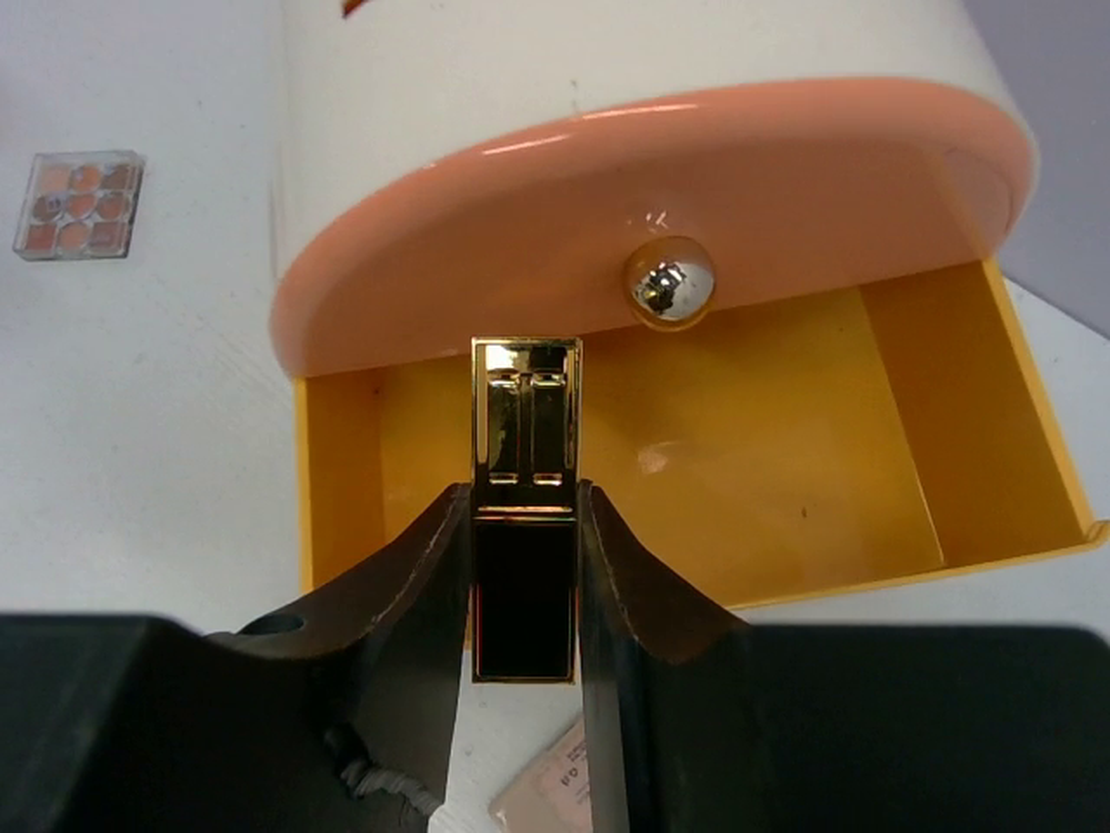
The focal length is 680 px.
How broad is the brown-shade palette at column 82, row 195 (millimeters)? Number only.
74

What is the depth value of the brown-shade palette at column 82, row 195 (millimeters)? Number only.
423

